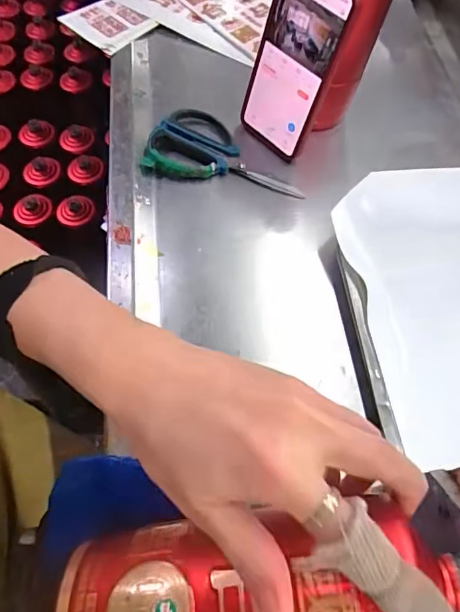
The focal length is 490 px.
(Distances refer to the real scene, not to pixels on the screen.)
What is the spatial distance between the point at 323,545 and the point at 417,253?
1.095 feet

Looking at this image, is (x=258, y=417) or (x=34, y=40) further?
(x=34, y=40)

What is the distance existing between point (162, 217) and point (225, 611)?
335mm

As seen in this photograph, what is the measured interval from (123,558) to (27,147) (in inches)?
40.65

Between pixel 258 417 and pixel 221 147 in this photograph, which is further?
pixel 221 147

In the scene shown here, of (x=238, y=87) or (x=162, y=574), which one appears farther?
(x=238, y=87)

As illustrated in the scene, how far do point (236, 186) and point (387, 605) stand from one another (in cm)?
38.0

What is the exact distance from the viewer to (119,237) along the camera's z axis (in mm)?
441

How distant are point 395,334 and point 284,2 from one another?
325 mm

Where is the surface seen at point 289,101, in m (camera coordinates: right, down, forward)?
(0.059, -0.202, 0.466)

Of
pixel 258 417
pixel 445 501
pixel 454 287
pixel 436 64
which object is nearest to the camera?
pixel 258 417

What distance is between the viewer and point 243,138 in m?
0.529

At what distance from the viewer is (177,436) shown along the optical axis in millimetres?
225

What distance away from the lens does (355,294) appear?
16.35 inches

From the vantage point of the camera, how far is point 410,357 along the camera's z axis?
473 mm

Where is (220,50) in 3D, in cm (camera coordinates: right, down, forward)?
(-1.2, -31.6, 58.1)

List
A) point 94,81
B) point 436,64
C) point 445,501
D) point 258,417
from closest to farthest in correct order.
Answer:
point 258,417, point 445,501, point 436,64, point 94,81

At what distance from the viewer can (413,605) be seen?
7.66 inches

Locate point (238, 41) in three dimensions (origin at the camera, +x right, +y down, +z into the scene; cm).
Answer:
(1.1, -33.4, 59.2)

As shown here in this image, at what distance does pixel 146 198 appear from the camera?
0.467m

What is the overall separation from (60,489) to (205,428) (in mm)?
147

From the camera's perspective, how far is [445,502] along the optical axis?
0.270 m

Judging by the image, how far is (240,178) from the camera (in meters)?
0.489
